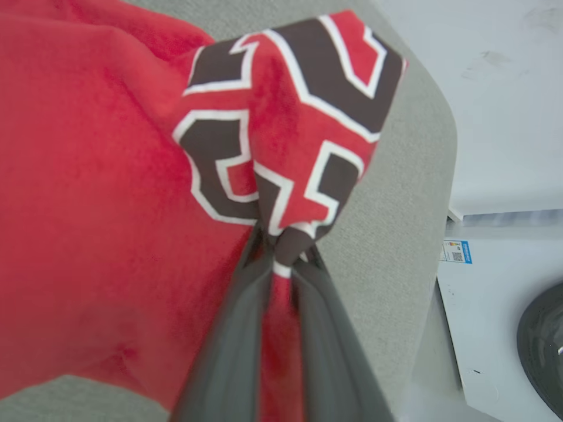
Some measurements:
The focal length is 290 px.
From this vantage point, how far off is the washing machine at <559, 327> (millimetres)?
The washing machine at <559, 327> sits 640 millimetres from the camera.
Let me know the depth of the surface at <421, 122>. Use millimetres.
The surface at <421, 122> has a depth from the camera of 341 millimetres.
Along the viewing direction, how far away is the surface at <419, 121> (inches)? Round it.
Measured from the camera, the surface at <419, 121> is 13 inches away.
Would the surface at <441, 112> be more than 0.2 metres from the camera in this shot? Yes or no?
Yes.
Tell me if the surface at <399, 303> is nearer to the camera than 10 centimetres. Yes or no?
No.
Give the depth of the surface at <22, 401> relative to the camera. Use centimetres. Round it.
The distance from the camera to the surface at <22, 401> is 13 centimetres.
